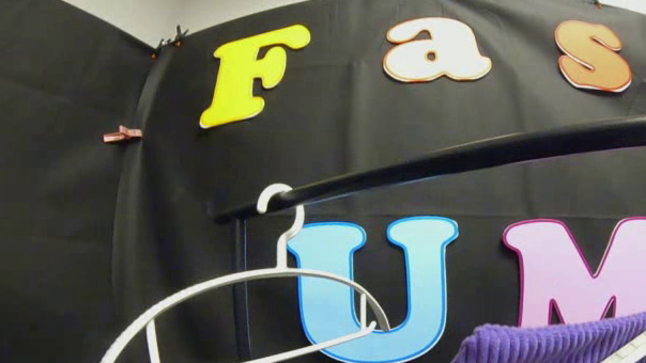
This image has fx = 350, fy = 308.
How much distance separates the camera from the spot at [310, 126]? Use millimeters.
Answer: 732 mm
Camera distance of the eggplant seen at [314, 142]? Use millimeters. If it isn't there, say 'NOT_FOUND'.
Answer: NOT_FOUND
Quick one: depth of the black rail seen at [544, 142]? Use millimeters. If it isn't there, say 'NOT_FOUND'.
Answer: 148 mm
